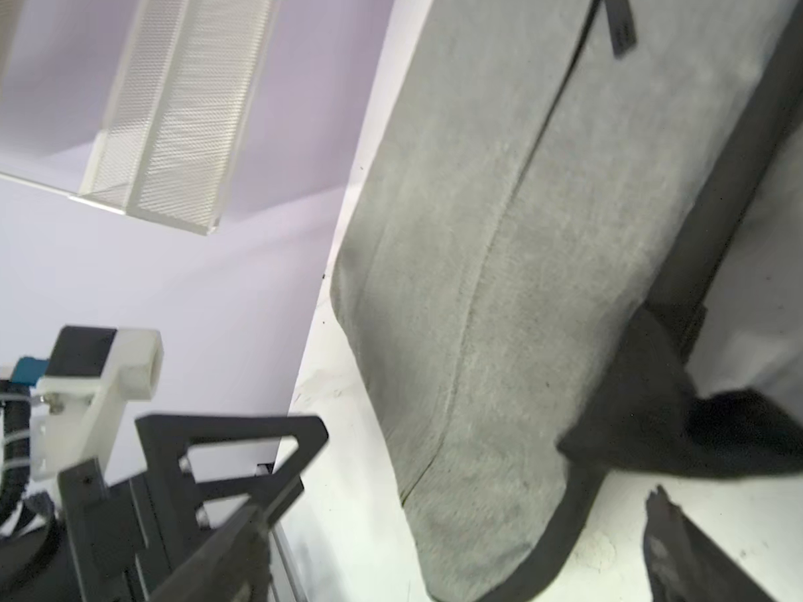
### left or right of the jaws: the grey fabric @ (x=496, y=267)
Should be right.

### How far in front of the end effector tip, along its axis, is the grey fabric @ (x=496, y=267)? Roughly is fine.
About 10 centimeters along the axis.

